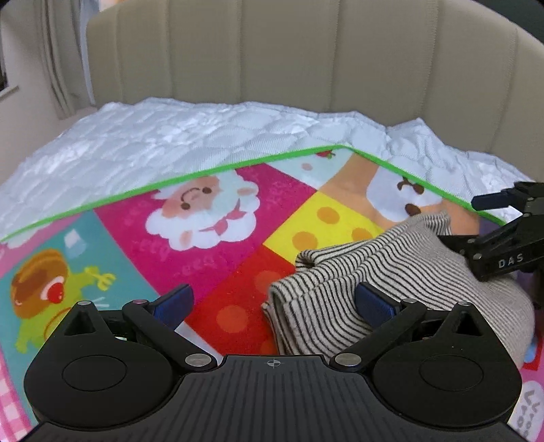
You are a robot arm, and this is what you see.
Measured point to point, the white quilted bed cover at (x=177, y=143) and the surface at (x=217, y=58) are 24.5 centimetres apart.
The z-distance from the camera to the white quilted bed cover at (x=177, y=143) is 37.8 centimetres.
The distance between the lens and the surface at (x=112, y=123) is 47.2 centimetres.
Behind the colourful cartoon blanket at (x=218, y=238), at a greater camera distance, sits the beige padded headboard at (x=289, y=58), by 19.1 centimetres.
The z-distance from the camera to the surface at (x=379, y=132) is 41.6 centimetres.
